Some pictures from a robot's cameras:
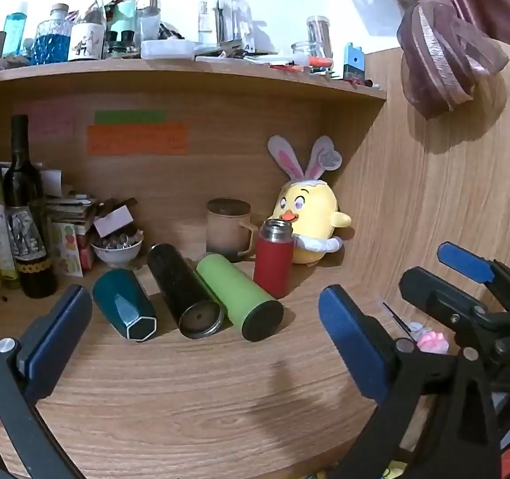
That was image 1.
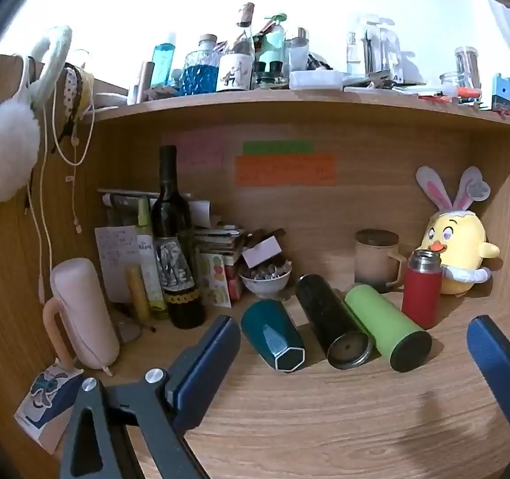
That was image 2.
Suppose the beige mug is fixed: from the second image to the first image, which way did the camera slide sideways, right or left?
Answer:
right
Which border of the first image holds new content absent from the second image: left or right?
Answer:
right
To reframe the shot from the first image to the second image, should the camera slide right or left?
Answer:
left
